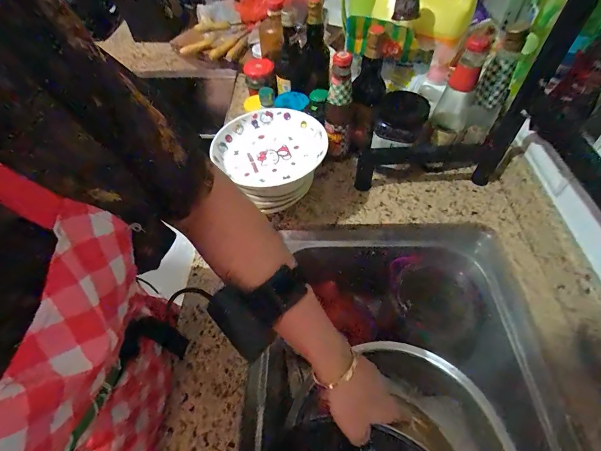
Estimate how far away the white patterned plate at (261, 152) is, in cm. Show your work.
Endpoints: (211, 161), (325, 129)
Real size ≈ 21.1 cm
Size in the image = √((325 − 211)² + (161 − 129)²) = 118 px
Focal length ≈ 320 px
Depth = focal length × real size ÷ size in the image = 320 × 21.1 ÷ 118 = 57.2 cm
